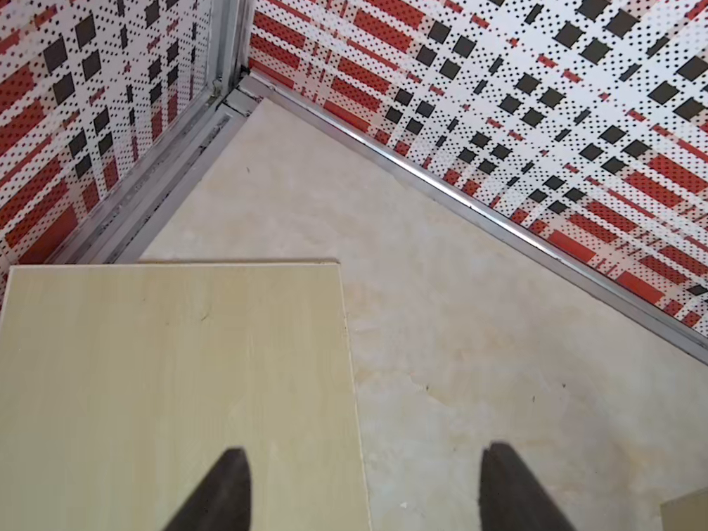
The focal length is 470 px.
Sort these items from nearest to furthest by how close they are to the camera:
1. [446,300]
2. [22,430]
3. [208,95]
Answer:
[22,430] < [446,300] < [208,95]

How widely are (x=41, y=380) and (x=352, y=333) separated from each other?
0.271 m

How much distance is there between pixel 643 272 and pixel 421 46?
0.436m

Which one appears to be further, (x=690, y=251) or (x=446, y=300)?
(x=690, y=251)

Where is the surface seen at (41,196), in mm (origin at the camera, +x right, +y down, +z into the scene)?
(-272, -58, 415)

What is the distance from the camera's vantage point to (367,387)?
482 mm

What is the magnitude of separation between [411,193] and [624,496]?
0.386m

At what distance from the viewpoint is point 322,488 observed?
1.425 ft

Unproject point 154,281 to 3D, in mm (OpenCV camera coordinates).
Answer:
(-189, 12, 458)

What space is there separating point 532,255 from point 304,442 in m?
0.382

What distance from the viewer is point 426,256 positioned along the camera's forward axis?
566 millimetres

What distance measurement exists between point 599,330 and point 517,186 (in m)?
0.198

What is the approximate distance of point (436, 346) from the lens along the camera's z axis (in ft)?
1.724

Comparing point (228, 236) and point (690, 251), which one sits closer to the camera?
point (228, 236)

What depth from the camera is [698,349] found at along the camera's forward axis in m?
0.670

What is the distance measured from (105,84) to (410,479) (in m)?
0.434

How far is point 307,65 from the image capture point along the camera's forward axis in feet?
1.900

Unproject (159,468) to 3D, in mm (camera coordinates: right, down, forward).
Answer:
(-156, 149, 405)

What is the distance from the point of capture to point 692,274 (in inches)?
24.74

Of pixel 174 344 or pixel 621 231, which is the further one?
pixel 621 231

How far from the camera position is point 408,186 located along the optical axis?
601 millimetres

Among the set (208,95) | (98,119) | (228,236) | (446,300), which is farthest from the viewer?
(208,95)

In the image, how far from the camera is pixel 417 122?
59.2cm
